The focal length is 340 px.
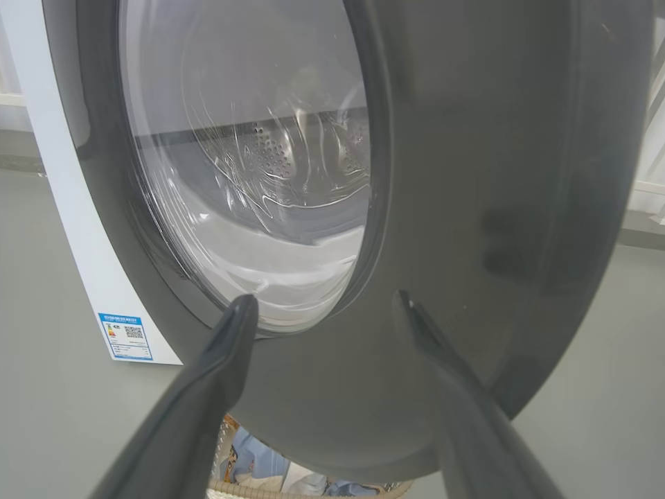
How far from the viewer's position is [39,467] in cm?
45.2

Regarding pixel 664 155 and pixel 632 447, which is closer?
pixel 632 447

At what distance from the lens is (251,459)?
41.7 cm

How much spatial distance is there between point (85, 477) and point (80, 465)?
0.070 ft

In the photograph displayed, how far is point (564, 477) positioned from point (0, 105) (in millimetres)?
1890

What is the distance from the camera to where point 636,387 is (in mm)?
702

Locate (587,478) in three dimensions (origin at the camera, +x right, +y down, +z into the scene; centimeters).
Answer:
(40.7, 36.7, 53.0)

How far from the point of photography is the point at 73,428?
0.502 meters

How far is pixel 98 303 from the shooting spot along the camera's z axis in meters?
0.518

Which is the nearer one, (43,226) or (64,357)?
(64,357)

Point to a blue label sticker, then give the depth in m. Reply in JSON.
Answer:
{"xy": [127, 337], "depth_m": 0.558}

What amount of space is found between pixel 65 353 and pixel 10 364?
0.083 metres

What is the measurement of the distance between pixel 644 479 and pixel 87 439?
2.883 feet

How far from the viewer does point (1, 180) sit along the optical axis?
1120 mm

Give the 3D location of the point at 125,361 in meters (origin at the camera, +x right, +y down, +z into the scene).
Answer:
(-0.369, 0.201, 0.611)

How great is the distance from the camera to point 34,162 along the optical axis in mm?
1137

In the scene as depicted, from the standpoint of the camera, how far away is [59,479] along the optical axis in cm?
44.4

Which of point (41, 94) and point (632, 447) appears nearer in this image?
point (41, 94)
